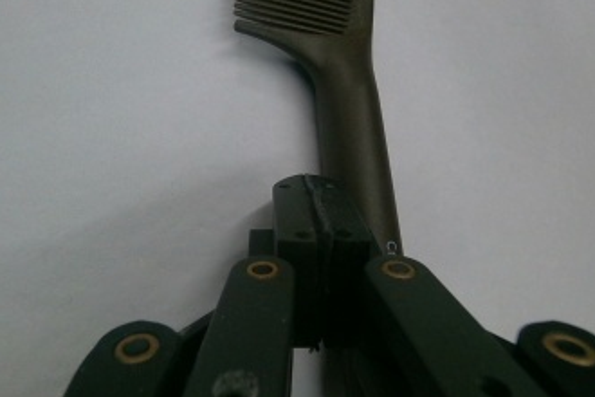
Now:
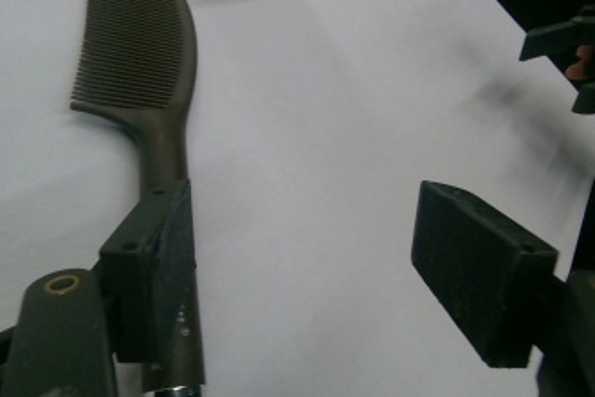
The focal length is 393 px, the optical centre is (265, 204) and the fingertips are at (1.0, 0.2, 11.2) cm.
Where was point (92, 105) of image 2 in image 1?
[259, 25]
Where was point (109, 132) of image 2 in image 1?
[279, 67]
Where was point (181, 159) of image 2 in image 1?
[369, 109]
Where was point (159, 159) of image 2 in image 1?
[348, 110]
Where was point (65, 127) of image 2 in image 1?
[227, 57]
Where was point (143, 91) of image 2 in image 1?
[315, 6]
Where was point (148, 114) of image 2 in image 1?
[325, 42]
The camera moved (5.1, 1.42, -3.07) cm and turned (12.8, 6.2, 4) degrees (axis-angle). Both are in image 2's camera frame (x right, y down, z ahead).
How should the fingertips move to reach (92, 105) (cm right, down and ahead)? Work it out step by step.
In image 1: (259, 25)
Lens distortion: small
With the camera's turn undone = (259, 25) rotated by (-12.8, -6.2, -4) degrees = (209, 124)
Disparity in x = 209 - 92 = 117 px
Pixels from centre = 209 - 265 = -56 px
Depth = (focal length × move right - pixels from centre × move ahead) / disparity = (393 × 5.1 - (-56) × (-3.07)) / 117 = (2004.3 - 171.92) / 117 = 1832.38 / 117 = 15.7 cm
Right of the camera = (x - centre x) × depth / focal length = (92 - 265) × 15.7 / 393 = -6.9 cm
Down from the camera = (y - centre y) × depth / focal length = (105 - 204) × 15.7 / 393 = -4.0 cm
From the fingertips = (right, down, depth) - fingertips = (-6.9, -4.0, 15.7) - (1.0, 0.2, 11.2) = (-7.9, -4.2, 4.5) cm
If I closed now, would that point be between the fingertips? no
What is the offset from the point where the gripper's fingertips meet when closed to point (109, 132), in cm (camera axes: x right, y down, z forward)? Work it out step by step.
In image 1: (279, 67)
Lens distortion: small
With the camera's turn undone = (279, 67) rotated by (-12.8, -6.2, -4) degrees = (230, 160)
Disparity in x = 230 - 109 = 121 px
Pixels from centre = 230 - 265 = -35 px
Depth = (focal length × move right - pixels from centre × move ahead) / disparity = (393 × 5.1 - (-35) × (-3.07)) / 121 = (2004.3 - 107.45) / 121 = 1896.85 / 121 = 15.7 cm
Right of the camera = (x - centre x) × depth / focal length = (109 - 265) × 15.7 / 393 = -6.2 cm
Down from the camera = (y - centre y) × depth / focal length = (132 - 204) × 15.7 / 393 = -2.9 cm
From the fingertips = (right, down, depth) - fingertips = (-6.2, -2.9, 15.7) - (1.0, 0.2, 11.2) = (-7.2, -3.1, 4.5) cm
If I closed now, would that point be between the fingertips? no
